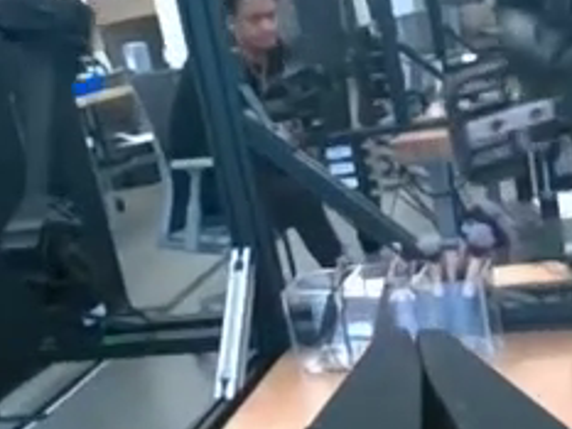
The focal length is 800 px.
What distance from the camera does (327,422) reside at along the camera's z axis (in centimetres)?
7.6

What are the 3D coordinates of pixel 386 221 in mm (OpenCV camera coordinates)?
(96, 7, 745)

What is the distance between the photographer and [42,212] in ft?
2.830

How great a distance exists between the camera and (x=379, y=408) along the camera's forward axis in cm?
7.9

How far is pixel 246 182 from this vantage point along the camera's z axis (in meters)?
0.761

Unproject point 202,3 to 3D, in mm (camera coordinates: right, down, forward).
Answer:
(-74, -189, 729)

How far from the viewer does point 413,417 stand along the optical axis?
7.7 cm

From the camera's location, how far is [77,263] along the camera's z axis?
87.4 centimetres

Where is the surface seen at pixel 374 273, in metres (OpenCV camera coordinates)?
(0.080, 0.053, 0.711)

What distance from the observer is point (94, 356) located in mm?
883

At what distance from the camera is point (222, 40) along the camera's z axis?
740mm

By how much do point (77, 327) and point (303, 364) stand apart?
10.95 inches

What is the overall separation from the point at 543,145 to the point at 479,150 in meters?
0.034

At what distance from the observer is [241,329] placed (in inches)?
29.42
